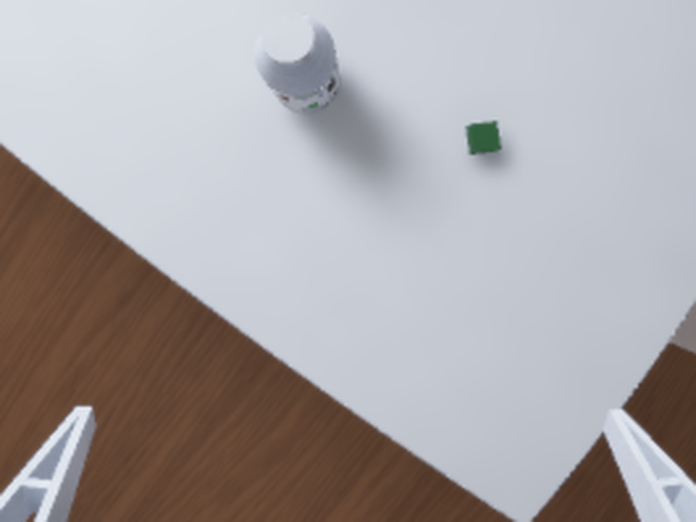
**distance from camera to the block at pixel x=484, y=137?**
About 19.0 in

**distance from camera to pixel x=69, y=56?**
About 19.9 in

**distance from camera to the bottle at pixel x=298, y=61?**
About 14.9 in

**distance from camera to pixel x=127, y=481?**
About 55.5 in

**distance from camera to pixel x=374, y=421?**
About 20.4 in

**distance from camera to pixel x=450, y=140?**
About 19.8 in

